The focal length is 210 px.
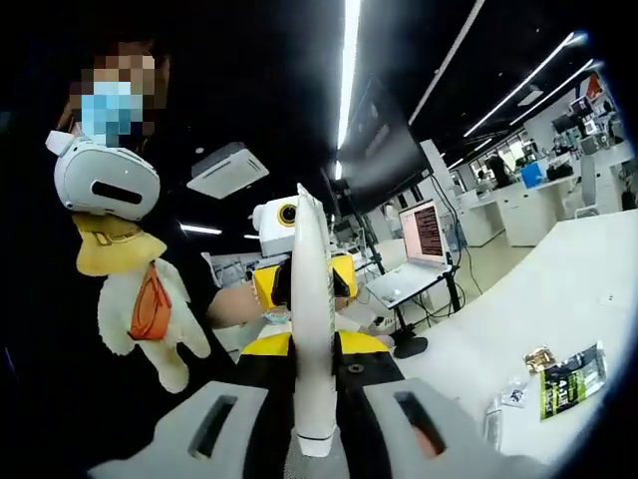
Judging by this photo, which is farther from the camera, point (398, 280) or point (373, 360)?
point (398, 280)

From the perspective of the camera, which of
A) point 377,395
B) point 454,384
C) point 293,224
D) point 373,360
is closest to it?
point 377,395

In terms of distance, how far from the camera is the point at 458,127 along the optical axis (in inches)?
146.08

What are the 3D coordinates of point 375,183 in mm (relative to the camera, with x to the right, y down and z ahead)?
(238, -228, 801)

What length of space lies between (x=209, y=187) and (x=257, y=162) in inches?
34.46

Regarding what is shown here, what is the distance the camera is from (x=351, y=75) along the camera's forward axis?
5.293 feet

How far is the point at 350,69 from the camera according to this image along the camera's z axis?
1.531 metres

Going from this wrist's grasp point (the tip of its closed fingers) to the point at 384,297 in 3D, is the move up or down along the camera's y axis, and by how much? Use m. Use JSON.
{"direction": "down", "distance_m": 0.147}

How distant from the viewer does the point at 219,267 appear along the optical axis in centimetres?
575.7

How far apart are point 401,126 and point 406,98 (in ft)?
10.235

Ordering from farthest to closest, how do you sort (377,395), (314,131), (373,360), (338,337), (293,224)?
(314,131) → (293,224) → (338,337) → (373,360) → (377,395)

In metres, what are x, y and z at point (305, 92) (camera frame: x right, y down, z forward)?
(-0.122, -1.735, 2.034)

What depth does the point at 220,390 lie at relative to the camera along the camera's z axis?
53 millimetres

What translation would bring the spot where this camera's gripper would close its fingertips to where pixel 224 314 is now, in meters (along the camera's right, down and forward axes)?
(-0.184, 0.086, 0.227)

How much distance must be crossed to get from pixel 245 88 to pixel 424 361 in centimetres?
251.2

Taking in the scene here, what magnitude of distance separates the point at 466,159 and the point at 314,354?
6.463 m

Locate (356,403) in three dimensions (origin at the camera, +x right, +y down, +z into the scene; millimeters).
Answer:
(13, 53, 53)

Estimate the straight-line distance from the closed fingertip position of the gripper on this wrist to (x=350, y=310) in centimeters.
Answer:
170.5

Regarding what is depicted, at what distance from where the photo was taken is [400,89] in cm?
237.9

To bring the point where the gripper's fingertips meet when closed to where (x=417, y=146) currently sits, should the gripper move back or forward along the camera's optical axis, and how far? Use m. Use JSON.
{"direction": "forward", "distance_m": 0.353}

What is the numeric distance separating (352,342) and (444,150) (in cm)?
609.0

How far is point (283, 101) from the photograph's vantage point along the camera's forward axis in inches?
82.24

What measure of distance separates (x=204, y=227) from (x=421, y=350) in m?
4.951

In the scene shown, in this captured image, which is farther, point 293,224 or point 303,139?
point 303,139

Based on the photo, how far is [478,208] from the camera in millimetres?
2849

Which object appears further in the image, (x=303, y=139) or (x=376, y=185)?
(x=303, y=139)

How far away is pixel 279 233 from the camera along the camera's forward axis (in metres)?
0.228
